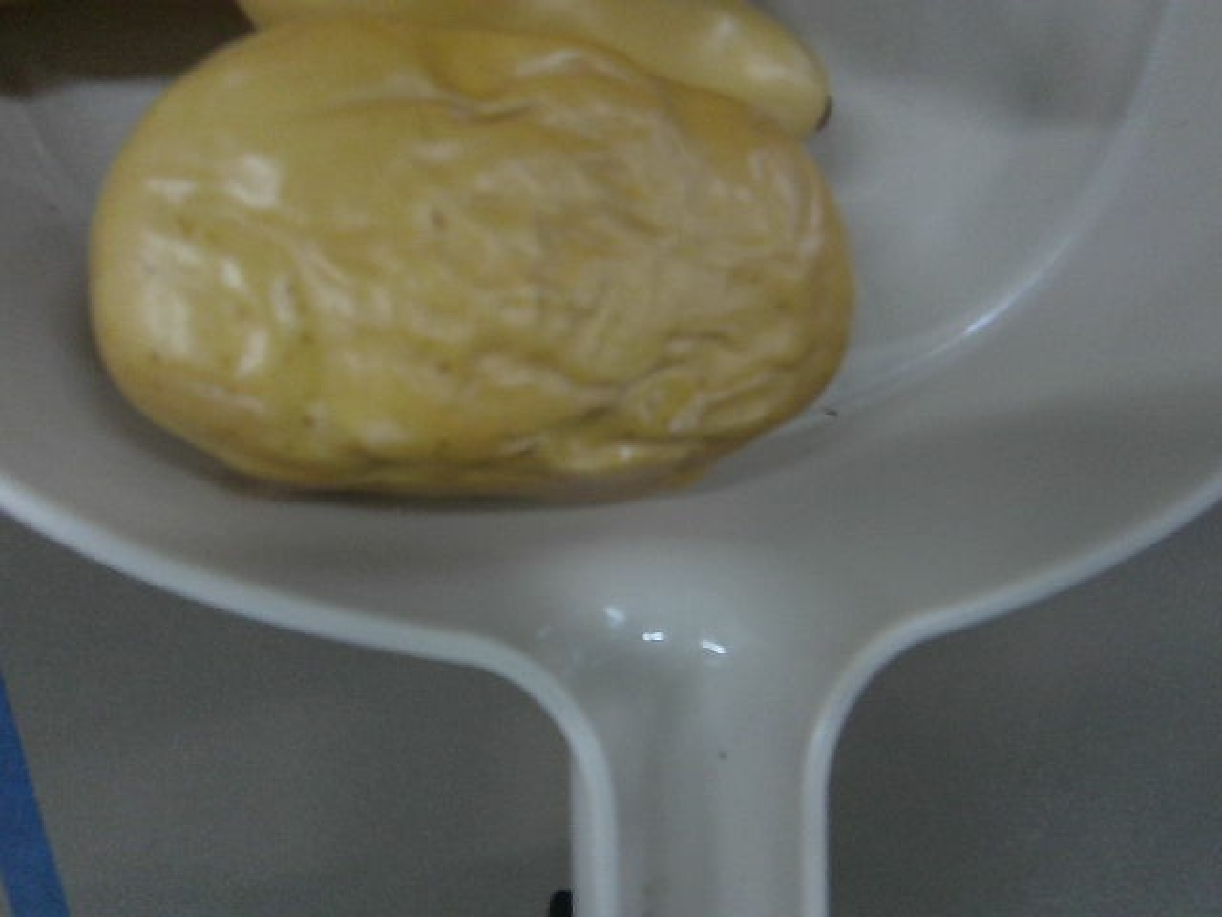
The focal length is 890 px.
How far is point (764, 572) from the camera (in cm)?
12.1
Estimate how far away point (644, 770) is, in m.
0.103
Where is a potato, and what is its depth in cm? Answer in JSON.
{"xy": [480, 287], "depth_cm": 9.9}
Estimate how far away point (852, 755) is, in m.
0.208
